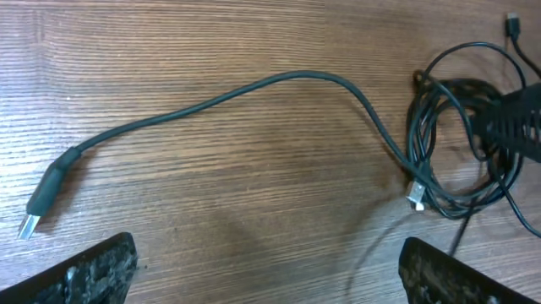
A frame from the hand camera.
> Range to the plug at (40, 203)? Use centimeters. Leave out the unit.
13.9
> does the gripper need to shift right to line up with the plug at (40, 203)
True or false?
False.
